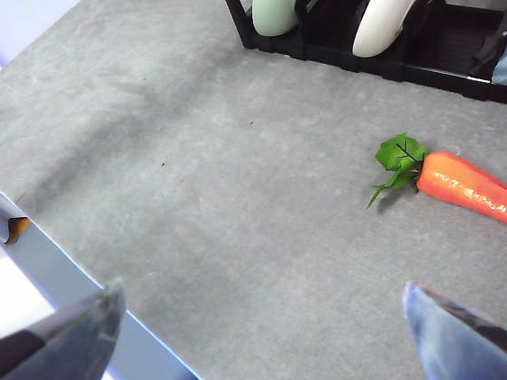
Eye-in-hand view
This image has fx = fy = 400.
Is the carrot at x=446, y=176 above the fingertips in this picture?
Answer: Yes.
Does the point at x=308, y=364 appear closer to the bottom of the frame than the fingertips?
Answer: Yes.
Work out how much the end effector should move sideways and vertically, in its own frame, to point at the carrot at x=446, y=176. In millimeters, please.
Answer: Shift 153 mm right and 23 mm down.
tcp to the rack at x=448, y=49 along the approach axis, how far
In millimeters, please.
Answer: About 390 mm.
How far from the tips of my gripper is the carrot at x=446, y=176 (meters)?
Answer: 0.271 m, roughly.
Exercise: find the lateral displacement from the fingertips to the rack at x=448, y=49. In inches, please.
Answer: Maybe 8.2 in right.
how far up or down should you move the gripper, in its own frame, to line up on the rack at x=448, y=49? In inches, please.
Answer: It's 3.2 in up in the gripper's frame.
